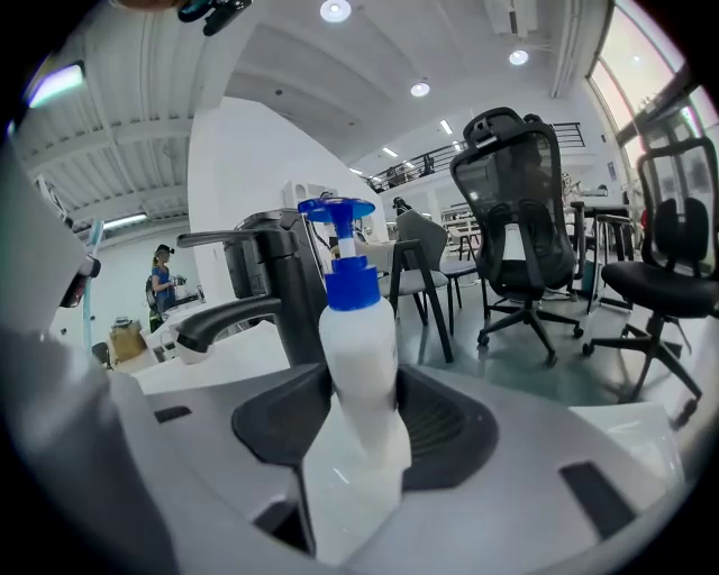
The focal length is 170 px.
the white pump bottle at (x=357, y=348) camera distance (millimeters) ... 85
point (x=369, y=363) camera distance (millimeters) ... 86
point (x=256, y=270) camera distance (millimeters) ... 1167
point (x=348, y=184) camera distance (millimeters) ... 3473
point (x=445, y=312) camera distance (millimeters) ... 1354
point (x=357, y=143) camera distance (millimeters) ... 5142
